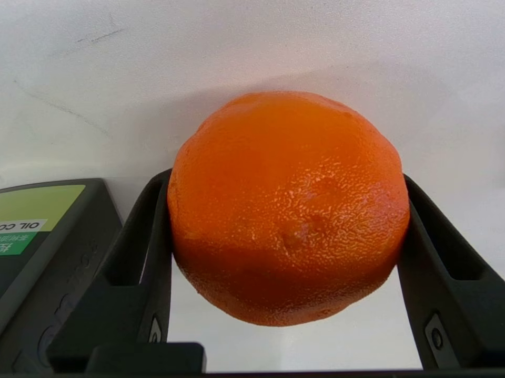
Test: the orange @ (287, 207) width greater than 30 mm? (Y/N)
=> Y
